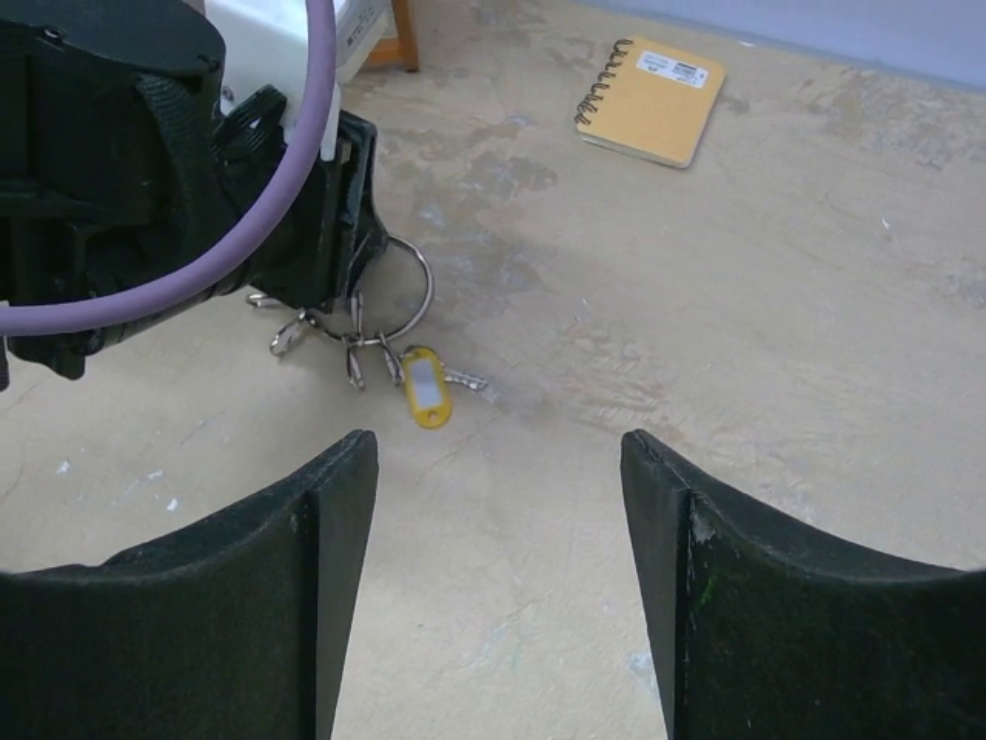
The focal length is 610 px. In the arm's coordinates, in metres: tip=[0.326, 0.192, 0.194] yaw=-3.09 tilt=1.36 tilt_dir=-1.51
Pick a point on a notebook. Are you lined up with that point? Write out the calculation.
Notebook: at (649, 104)
Spot straight below the gripper: (516, 567)
Offset right in the picture ≈ 0.098 m
Offset up in the picture ≈ 0.312 m
Picture right, in the arm's axes = (cos(yaw), sin(yaw)) = (cos(-3.09), sin(-3.09)) = (-0.999, -0.052)
Picture up, in the arm's axes = (-sin(yaw), cos(yaw)) = (0.052, -0.999)
Move = offset right × picture right + offset up × picture up = 0.098 × (-0.999, -0.052) + 0.312 × (0.052, -0.999) = (-0.082, -0.317) m
Target = tip + move = (0.326, 0.192) + (-0.082, -0.317) = (0.244, -0.125) m
Length of the move = √((-0.082)² + (-0.317)²) = 0.327 m
Lined up (within 0.02 m)? 0.327 ≥ 0.02, so no
